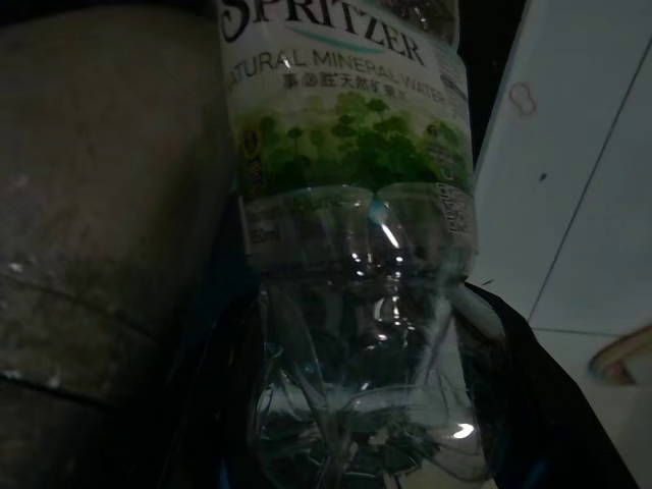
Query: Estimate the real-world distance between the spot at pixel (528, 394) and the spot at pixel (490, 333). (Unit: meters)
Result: 0.013
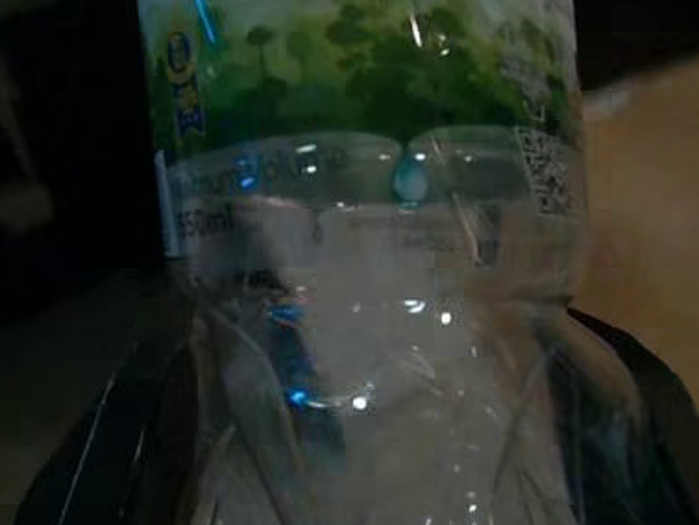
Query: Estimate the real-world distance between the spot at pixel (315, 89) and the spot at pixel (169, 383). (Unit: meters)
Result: 0.036
